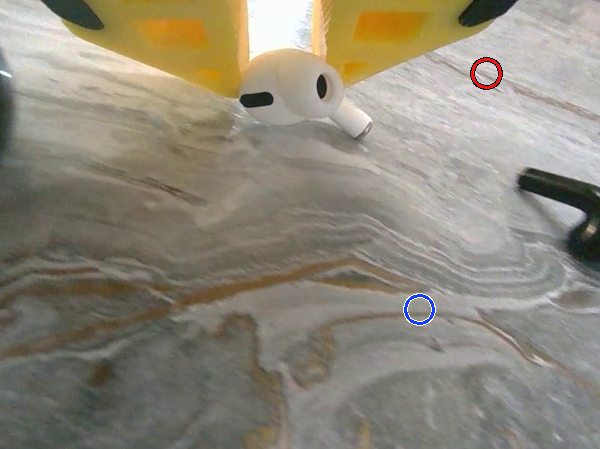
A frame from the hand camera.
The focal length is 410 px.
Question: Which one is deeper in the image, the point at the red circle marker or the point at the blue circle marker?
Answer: point at the red circle marker

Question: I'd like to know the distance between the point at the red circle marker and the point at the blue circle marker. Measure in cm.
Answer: 13.2

